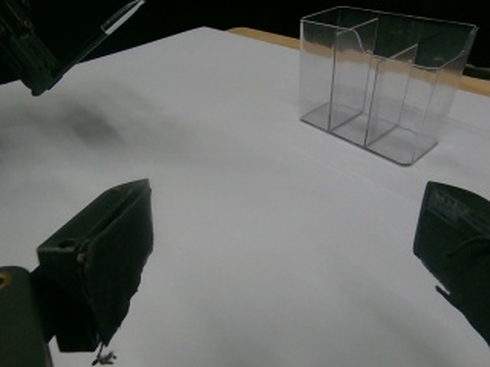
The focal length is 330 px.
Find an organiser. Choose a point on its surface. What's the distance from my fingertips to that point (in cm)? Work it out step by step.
Where the fingertips would meet: at (276, 202), depth ~ 11.2 cm
Organiser: at (383, 58), depth ~ 25.1 cm
Ahead = object depth - fingertip depth = 25.1 - 11.2 = 13.9 cm
Right of the fingertips ~ 9.2 cm
Down from the fingertips ~ -10.1 cm
Distance = sqrt(ahead**2 + right**2 + down**2) = sqrt(13.9**2 + 9.2**2 + (-10.1)**2) = 19.5 cm
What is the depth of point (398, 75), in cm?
24.9
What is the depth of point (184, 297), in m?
0.202
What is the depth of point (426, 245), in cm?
8.8
